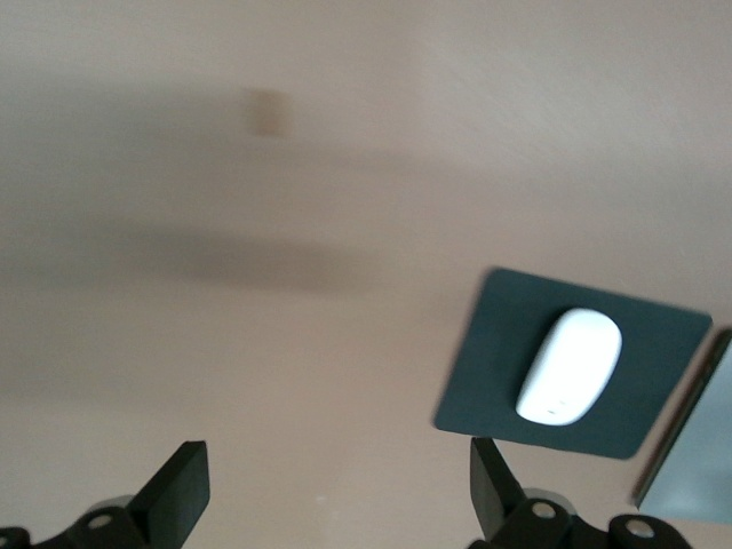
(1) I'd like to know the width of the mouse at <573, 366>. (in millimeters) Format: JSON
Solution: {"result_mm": 61}
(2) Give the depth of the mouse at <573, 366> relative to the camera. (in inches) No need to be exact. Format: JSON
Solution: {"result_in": 14}
